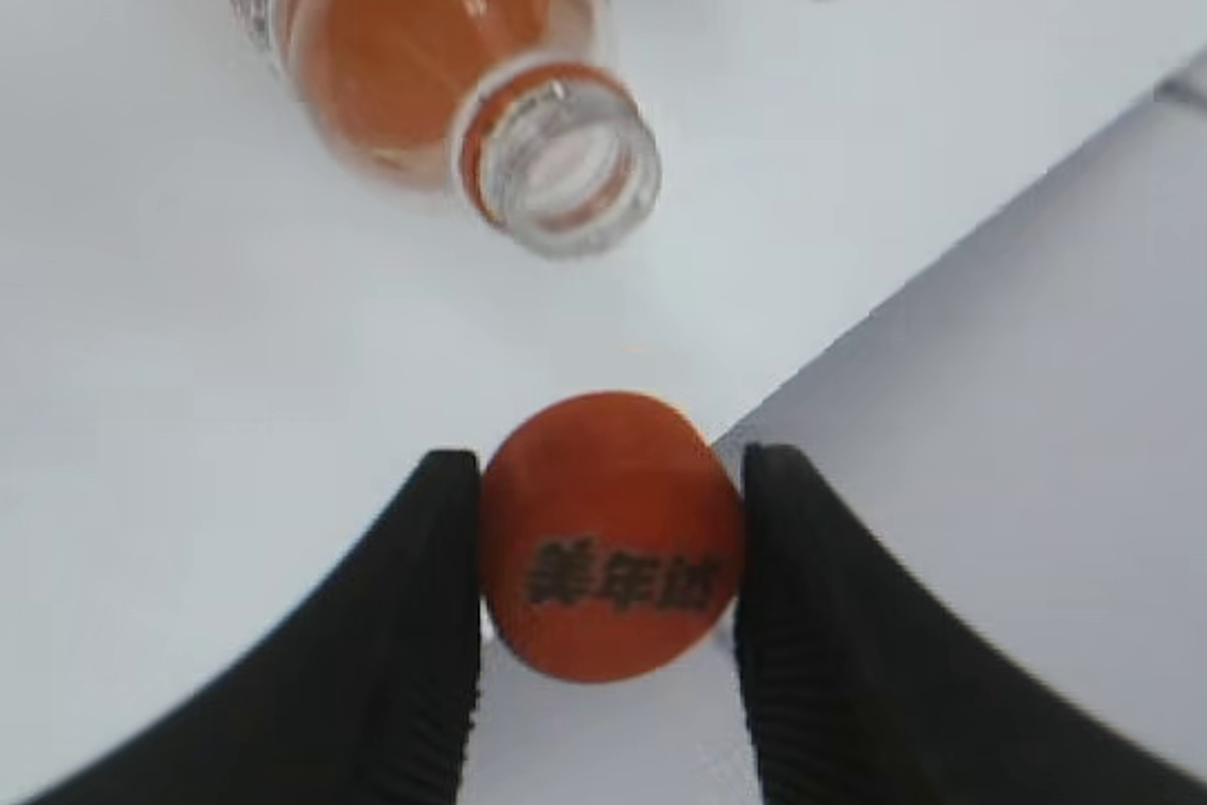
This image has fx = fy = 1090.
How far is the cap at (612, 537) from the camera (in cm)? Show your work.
Actual span ≈ 3.1 cm
Edge pixels: (612, 392), (612, 681)
Span in the image = 681 - 392 = 289 px
Distance from the camera = focal length × actual span / span in the image = 1090 × 3.1 / 289 = 11.7 cm
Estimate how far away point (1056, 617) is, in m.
0.590
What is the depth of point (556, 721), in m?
0.659
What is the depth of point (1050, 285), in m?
0.648
